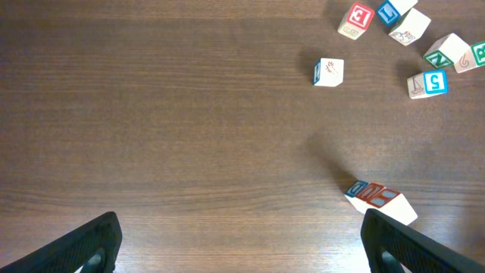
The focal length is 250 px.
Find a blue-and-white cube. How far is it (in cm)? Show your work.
Position in the image: (428, 83)
Opposite edges: (425, 72), (429, 96)
Size in pixels = √((429 − 425)² + (96 − 72)²) = 24 px
Actual size ≈ 3.2 cm
Distance = focal length × actual size / size in pixels = 250 × 3.2 / 24 = 33.3 cm
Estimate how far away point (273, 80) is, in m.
0.352
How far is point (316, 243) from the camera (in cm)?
34.4
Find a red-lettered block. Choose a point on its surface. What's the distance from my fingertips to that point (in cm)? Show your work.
Where the fingertips would meet: at (240, 224), depth ≈ 9.5 cm
Red-lettered block: at (359, 15), depth ≈ 32.6 cm
Ahead = object depth − fingertip depth = 32.6 − 9.5 = 23.1 cm
Right of the fingertips ≈ 15.6 cm
Down from the fingertips ≈ -19.6 cm
Straight-line distance = √(ahead² + right² + down²) = √(23.1² + 15.6² + (-19.6)²) = 34.1 cm
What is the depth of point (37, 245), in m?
0.336
